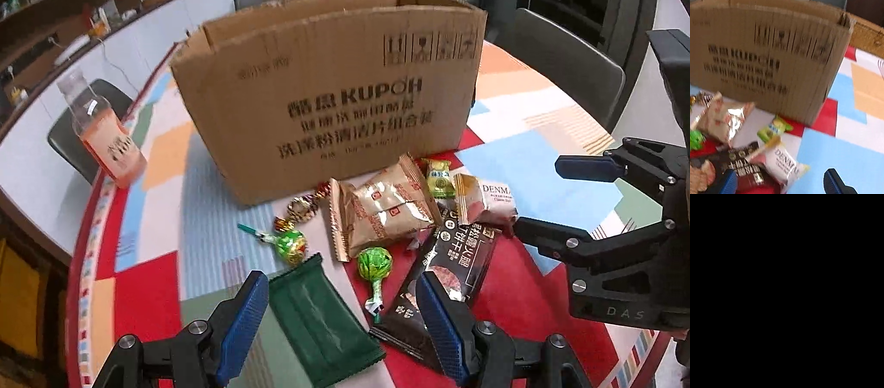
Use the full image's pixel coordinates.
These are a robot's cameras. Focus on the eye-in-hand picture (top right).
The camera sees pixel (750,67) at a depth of 0.198 meters.
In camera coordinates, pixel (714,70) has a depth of 0.222 meters.
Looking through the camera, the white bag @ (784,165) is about 0.161 meters away.
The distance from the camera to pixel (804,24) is 0.143 meters.
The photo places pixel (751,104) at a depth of 0.207 meters.
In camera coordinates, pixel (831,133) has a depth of 0.238 meters.
